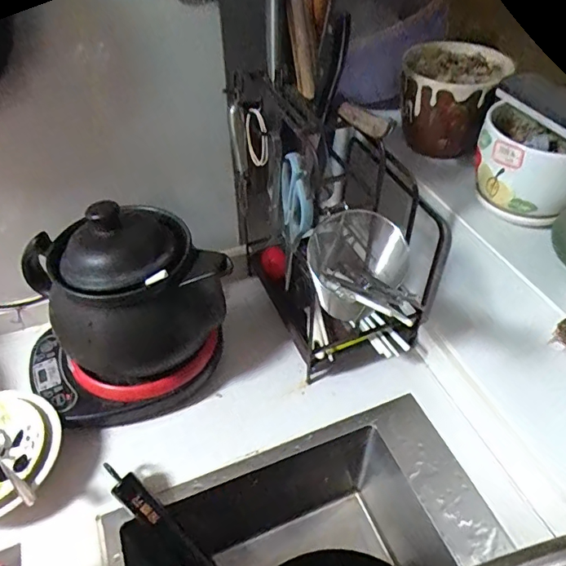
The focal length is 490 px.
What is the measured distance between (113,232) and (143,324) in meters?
0.115

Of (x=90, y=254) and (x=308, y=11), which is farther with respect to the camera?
(x=90, y=254)

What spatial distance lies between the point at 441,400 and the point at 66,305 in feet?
1.697

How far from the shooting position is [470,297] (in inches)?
26.22

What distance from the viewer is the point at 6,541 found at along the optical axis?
1.839 ft

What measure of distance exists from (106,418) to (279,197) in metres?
0.362

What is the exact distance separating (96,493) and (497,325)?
0.562 metres

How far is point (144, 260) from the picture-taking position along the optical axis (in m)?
0.567

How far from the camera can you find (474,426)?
683 mm

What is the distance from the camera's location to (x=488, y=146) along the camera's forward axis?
1.772ft

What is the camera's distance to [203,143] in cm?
101.5

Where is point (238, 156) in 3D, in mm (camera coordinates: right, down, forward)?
(-62, -176, 681)

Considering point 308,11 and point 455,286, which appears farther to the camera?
point 455,286

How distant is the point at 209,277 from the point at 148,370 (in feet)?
0.517

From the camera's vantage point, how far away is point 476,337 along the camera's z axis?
687 mm

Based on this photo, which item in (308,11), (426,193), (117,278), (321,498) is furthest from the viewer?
(321,498)

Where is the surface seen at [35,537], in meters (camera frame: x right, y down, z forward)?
(-0.289, 0.297, 0.570)

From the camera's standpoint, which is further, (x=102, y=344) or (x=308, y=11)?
(x=102, y=344)

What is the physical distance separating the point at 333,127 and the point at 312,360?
0.319 metres

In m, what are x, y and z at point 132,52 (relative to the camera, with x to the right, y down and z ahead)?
(-0.162, -0.248, 0.525)

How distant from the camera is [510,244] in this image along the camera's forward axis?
613 millimetres

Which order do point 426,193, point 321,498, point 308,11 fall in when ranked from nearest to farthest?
point 308,11, point 426,193, point 321,498

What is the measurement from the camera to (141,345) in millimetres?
617
